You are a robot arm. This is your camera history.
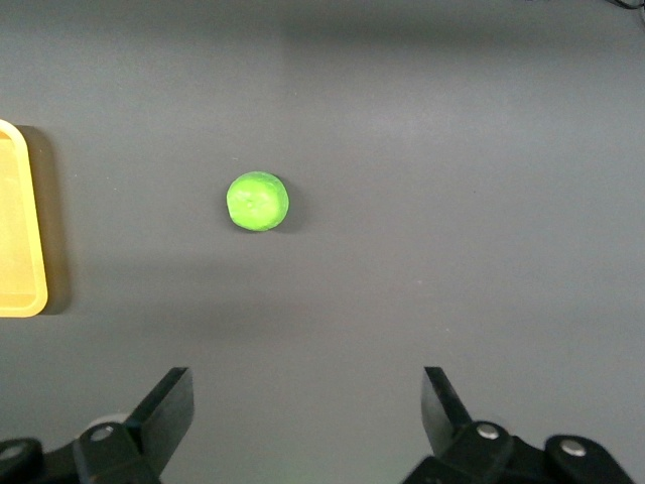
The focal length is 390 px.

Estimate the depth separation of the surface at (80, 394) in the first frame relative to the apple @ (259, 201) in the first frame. The surface at (80, 394) in the first frame is farther by 12.0 cm.
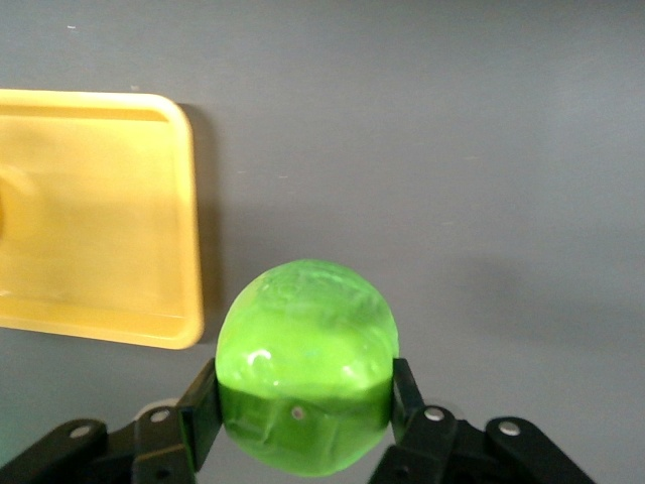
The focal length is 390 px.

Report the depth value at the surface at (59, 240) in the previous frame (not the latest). 54.1 cm, roughly.
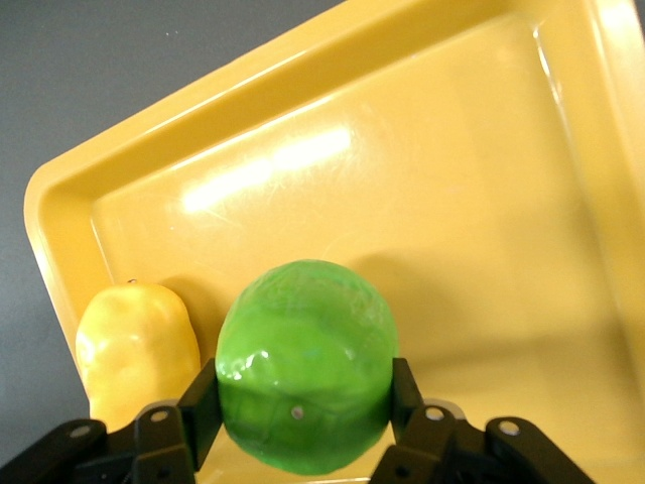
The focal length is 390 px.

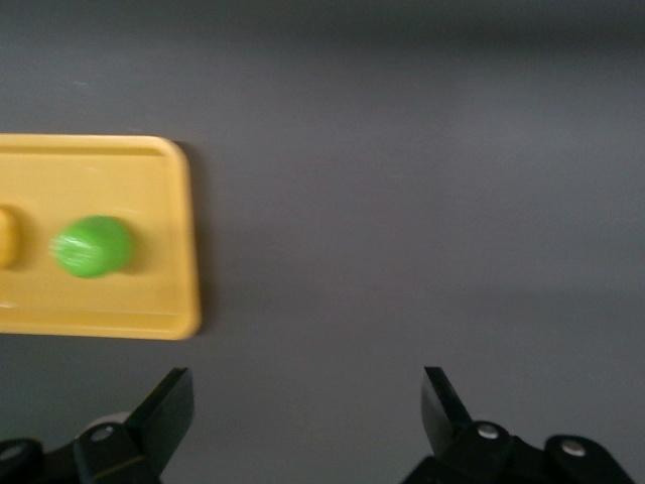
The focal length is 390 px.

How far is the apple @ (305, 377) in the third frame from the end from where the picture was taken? It's about 13.0 cm away.
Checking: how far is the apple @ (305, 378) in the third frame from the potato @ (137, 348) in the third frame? Approximately 11.5 cm.
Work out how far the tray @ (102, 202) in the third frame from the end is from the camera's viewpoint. It's about 41.6 cm away.
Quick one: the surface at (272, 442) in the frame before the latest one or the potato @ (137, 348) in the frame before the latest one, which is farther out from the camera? The potato @ (137, 348) in the frame before the latest one is farther.
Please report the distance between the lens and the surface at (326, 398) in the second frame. It's 13.0 cm away.
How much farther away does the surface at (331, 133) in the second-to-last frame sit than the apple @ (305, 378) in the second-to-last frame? The surface at (331, 133) in the second-to-last frame sits 7.7 cm further back.
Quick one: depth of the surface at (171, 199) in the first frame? Looks like 53.0 cm.
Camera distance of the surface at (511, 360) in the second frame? 39.7 cm or so.
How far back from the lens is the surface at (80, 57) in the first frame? It's about 49.3 cm away.
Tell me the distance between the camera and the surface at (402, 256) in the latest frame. Somewhere near 50.3 cm.
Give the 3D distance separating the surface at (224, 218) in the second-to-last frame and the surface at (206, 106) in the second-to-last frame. Somewhere around 6.3 cm.
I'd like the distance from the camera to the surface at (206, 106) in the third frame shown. The camera is 20.0 cm from the surface at (206, 106) in the third frame shown.
